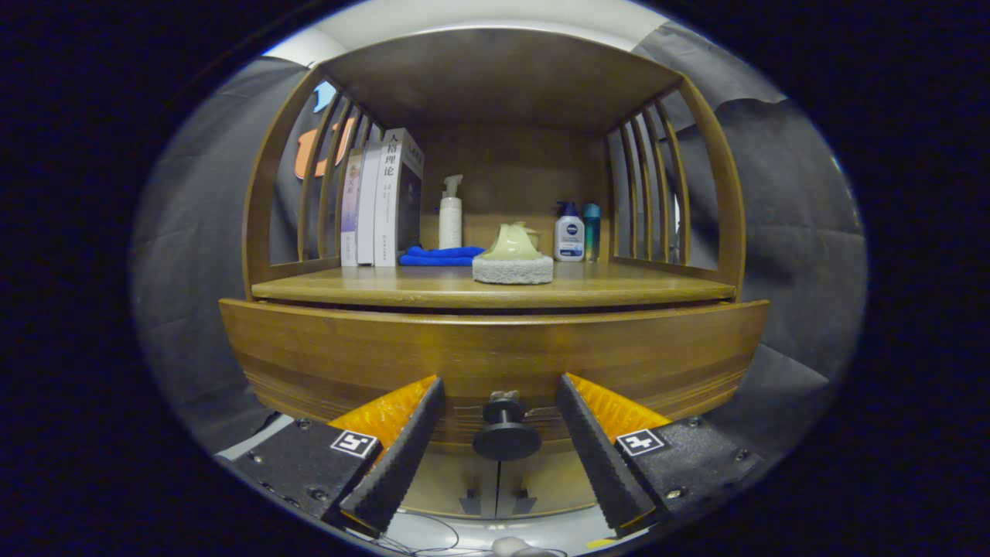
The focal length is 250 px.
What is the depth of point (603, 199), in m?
0.500
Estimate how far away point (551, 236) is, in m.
0.509
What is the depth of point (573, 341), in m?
0.143
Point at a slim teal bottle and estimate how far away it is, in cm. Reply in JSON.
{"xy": [592, 213], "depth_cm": 47.6}
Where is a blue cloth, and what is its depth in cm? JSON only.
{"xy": [455, 256], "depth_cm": 36.8}
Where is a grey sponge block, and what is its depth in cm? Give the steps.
Pixel: (530, 271)
Edges: (472, 269), (552, 269)
Size in pixels = 552 - 472 = 80 px
Physical size ≈ 6.6 cm
Depth = focal length * physical size / size in pixels = 250 * 6.6 / 80 = 20.6 cm
